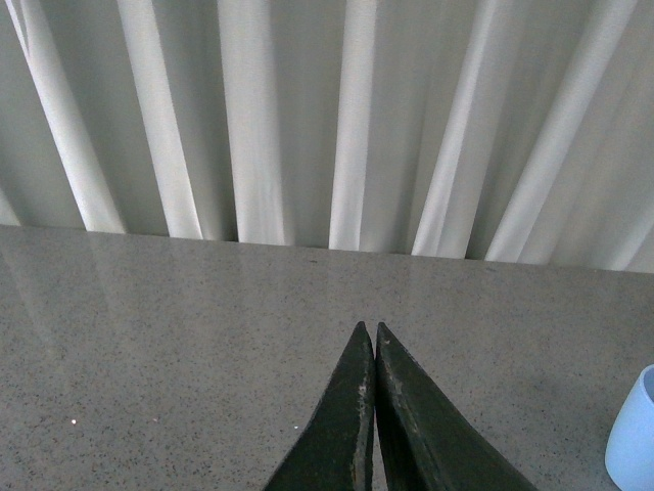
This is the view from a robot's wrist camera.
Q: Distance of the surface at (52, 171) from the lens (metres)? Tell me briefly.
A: Roughly 0.657 m.
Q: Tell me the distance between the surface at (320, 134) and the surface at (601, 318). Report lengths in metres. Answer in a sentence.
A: I'd say 0.455 m.
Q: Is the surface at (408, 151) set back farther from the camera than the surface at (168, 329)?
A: yes
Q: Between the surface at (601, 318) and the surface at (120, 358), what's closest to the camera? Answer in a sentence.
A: The surface at (120, 358) is closer.
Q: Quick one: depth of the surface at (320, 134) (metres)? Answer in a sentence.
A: I'd say 0.585 m.
